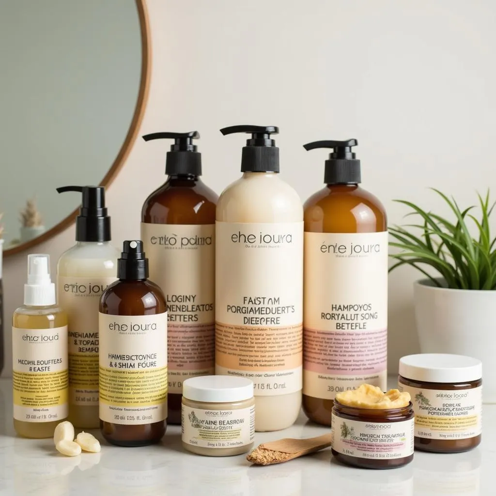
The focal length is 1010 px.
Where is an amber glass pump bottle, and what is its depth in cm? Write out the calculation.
Pixel: (184, 262)
Edge pixels: (178, 132), (180, 422)
Apparent size = sqrt((180 - 178)^2 + (422 - 132)^2) = 290 px
Actual size ≈ 25.4 cm
Distance from the camera = focal length * actual size / apparent size = 1010 * 25.4 / 290 = 88.5 cm
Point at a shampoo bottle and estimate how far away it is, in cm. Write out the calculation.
Pixel: (260, 282)
Edge pixels: (252, 125), (267, 430)
Apparent size = sqrt((267 - 252)^2 + (430 - 125)^2) = 305 px
Actual size ≈ 25.8 cm
Distance from the camera = focal length * actual size / apparent size = 1010 * 25.8 / 305 = 85.4 cm
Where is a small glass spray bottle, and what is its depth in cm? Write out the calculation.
Pixel: (40, 355)
Edge pixels: (38, 437), (40, 254)
Apparent size = sqrt((40 - 38)^2 + (437 - 254)^2) = 183 px
Actual size ≈ 15.3 cm
Distance from the camera = focal length * actual size / apparent size = 1010 * 15.3 / 183 = 84.4 cm
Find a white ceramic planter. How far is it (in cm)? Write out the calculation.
Pixel: (458, 327)
Edge pixels: (420, 280), (495, 402)
Apparent size = sqrt((495 - 420)^2 + (402 - 280)^2) = 143 px
Actual size ≈ 13.2 cm
Distance from the camera = focal length * actual size / apparent size = 1010 * 13.2 / 143 = 93.2 cm
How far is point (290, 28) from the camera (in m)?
1.03
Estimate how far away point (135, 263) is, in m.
0.82
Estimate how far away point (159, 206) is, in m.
0.88
